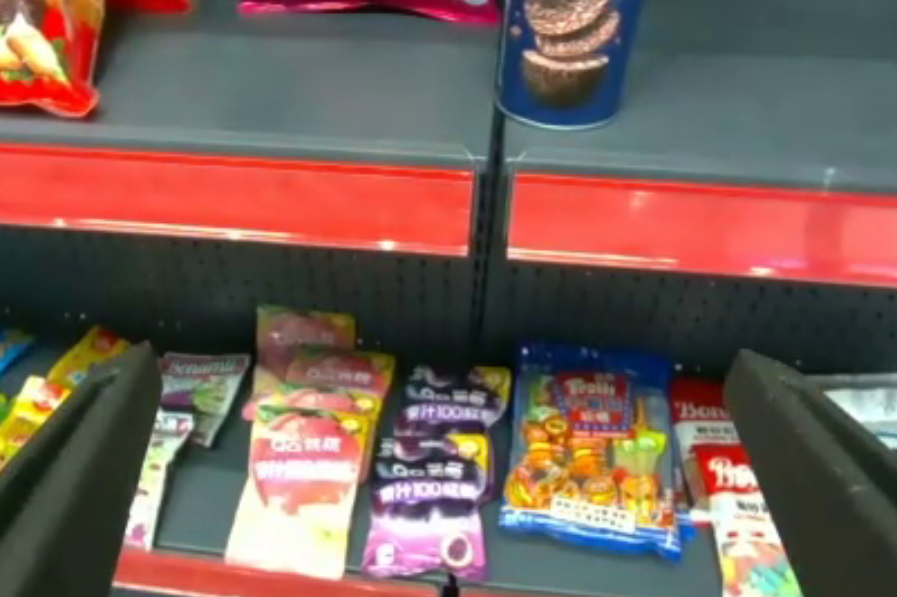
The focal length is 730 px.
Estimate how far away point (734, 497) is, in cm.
65.7
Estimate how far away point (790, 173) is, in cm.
32.2
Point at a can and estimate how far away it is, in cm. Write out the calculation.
Location: (569, 27)
Edge pixels: (502, 53), (627, 62)
Size in the image = √((627 − 502)² + (62 − 53)²) = 125 px
Actual size ≈ 6.1 cm
Distance = focal length × actual size ÷ size in the image = 730 × 6.1 ÷ 125 = 35.6 cm
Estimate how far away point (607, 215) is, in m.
0.34
